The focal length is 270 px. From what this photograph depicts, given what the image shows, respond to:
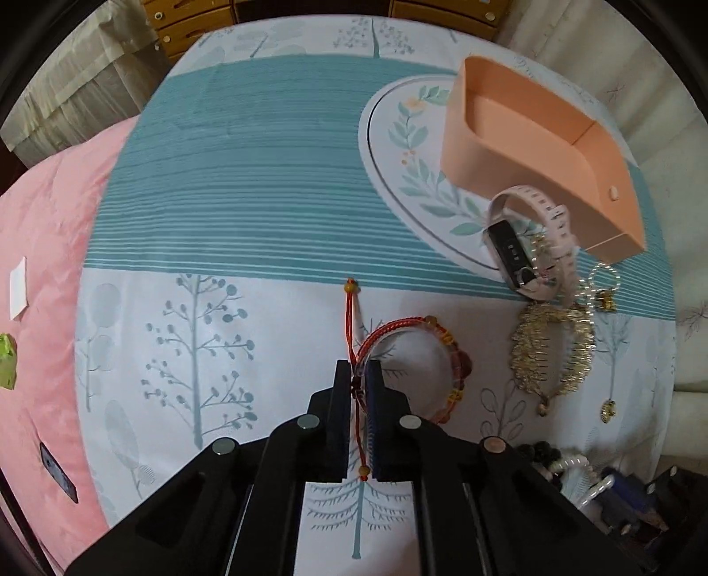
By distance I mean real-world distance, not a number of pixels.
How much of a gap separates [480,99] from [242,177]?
0.215 metres

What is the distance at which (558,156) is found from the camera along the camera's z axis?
0.173m

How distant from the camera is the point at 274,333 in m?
0.143

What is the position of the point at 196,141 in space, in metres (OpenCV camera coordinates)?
(-0.123, -0.125, 0.161)

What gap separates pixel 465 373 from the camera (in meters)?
0.143

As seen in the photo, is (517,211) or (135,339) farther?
(517,211)

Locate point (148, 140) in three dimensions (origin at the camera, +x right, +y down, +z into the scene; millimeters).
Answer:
(-185, -145, 162)

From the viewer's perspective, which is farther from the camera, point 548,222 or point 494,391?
point 494,391

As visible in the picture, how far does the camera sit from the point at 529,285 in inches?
5.58

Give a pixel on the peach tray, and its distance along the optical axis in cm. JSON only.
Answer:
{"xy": [522, 146], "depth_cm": 17.0}

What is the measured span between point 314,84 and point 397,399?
0.236 meters

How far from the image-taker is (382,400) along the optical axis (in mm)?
94

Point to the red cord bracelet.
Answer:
(411, 354)

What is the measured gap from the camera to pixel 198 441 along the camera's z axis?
0.428ft

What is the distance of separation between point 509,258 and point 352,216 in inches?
3.91

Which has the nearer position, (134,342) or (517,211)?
(134,342)

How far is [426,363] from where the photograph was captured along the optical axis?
143 mm

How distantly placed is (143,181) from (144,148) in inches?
1.72

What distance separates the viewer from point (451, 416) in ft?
0.455
